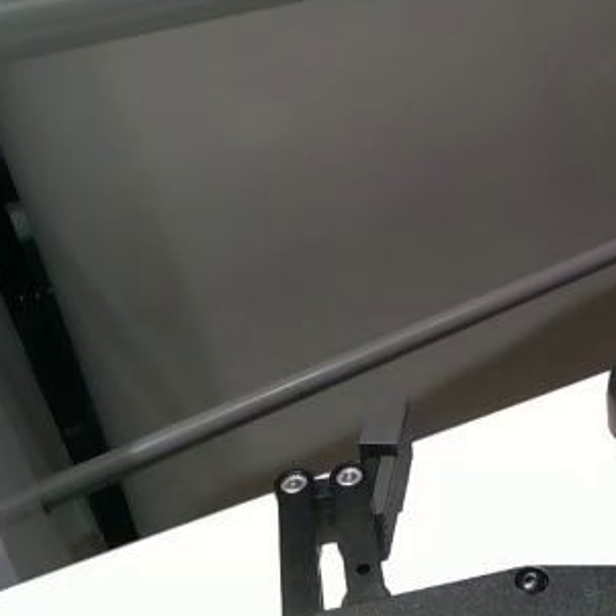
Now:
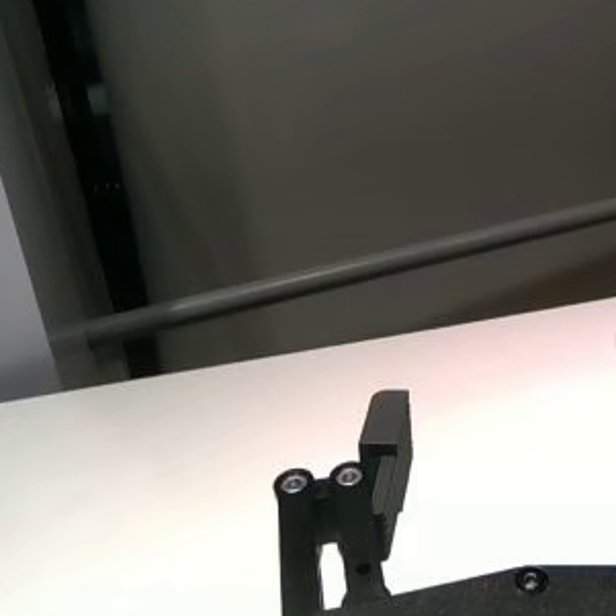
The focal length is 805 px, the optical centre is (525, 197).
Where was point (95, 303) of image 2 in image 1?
[45, 456]
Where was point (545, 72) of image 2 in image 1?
[486, 138]
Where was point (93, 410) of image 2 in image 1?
[55, 600]
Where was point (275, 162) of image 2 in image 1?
[222, 272]
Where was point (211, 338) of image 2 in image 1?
[179, 464]
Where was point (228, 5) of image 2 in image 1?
[151, 119]
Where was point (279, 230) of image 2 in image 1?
[236, 340]
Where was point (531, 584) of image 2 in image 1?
on the gripper
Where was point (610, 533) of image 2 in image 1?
out of view
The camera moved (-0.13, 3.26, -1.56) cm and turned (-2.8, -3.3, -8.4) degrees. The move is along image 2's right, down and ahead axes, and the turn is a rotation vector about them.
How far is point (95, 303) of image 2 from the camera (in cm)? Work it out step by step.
Same point in image 1: (45, 456)
Lens distortion: too large to triangulate
Estimated depth ≈ 75.7 cm
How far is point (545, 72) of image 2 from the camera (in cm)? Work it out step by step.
Same point in image 1: (486, 138)
Lens distortion: small
Without the rotation = (486, 138) rotated by (2.8, 3.3, 8.4) degrees = (544, 97)
Disparity in y = 97 − 72 = 25 px
Pixels from centre = 97 − 197 = -100 px
Depth = (focal length × move down − pixels from centre × move ahead) ÷ disparity = (805 × 3.26 − (-100) × (-1.56)) ÷ 25 = (2624.3 − 156) ÷ 25 = 2468.3 ÷ 25 = 98.7 cm
